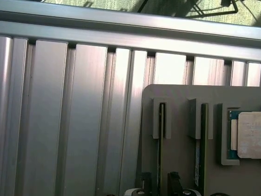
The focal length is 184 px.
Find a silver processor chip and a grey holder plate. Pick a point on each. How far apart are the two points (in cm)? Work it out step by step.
Silver processor chip: pixel (254, 136), depth ≈ 16.8 cm
Grey holder plate: pixel (181, 153), depth ≈ 17.8 cm
Gap in the image plane ≈ 6.9 cm
Depth gap = 17.8 − 16.8 = 1.0 cm
Distance = √(gap in the image plane² + depth gap²) = √(6.9² + 1.0²) = 7.0 cm
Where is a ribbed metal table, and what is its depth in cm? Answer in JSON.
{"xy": [69, 117], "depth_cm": 18.2}
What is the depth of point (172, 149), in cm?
17.8
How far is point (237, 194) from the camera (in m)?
0.180
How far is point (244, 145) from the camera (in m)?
0.168
